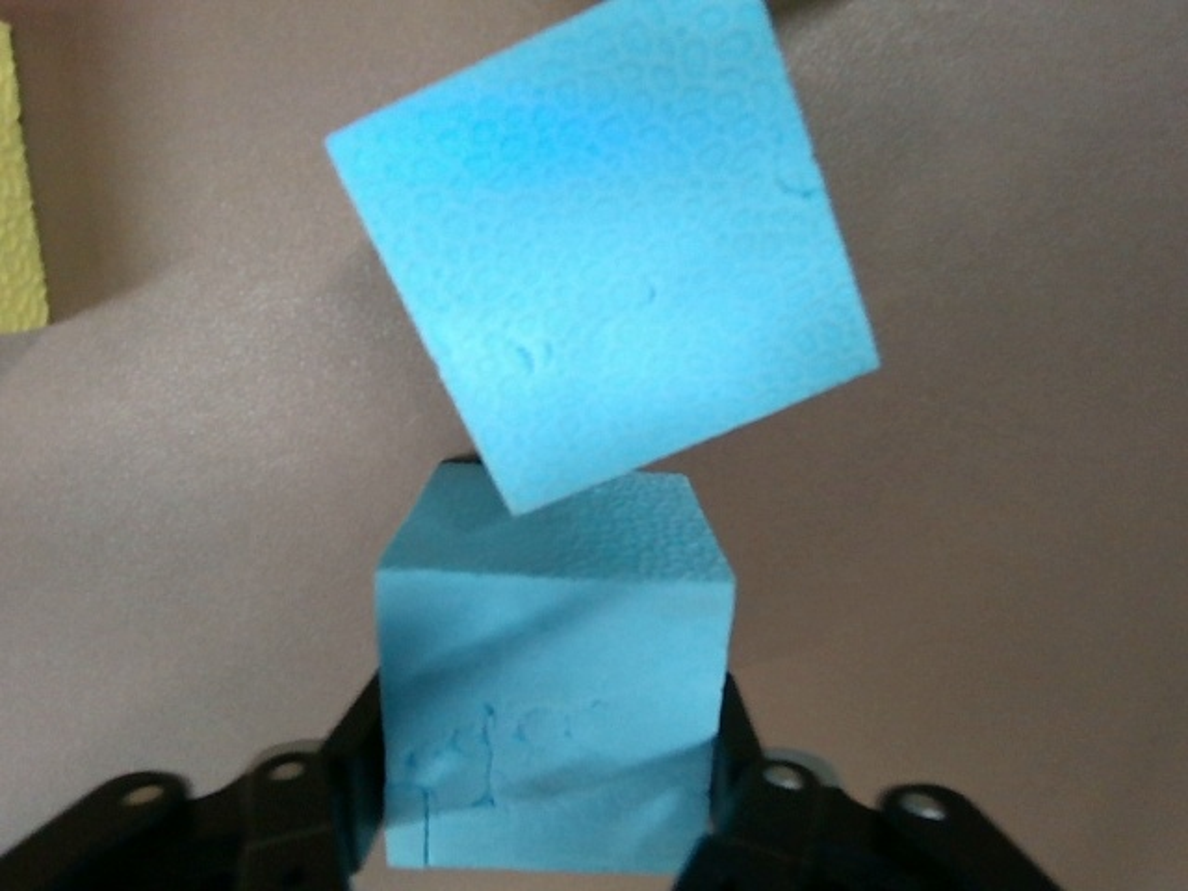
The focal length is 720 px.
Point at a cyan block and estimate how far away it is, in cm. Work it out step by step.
Pixel: (554, 639)
Edge pixels: (382, 663), (723, 674)
Span in pixels = sqrt((723 - 382)^2 + (674 - 663)^2) = 341 px
Physical span: about 5.7 cm
Depth = focal length * physical span / span in pixels = 720 * 5.7 / 341 = 12.0 cm
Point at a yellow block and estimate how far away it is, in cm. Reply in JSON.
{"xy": [23, 277], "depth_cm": 15.0}
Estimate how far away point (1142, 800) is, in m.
0.203
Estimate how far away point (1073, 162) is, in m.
0.153
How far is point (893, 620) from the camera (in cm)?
18.4
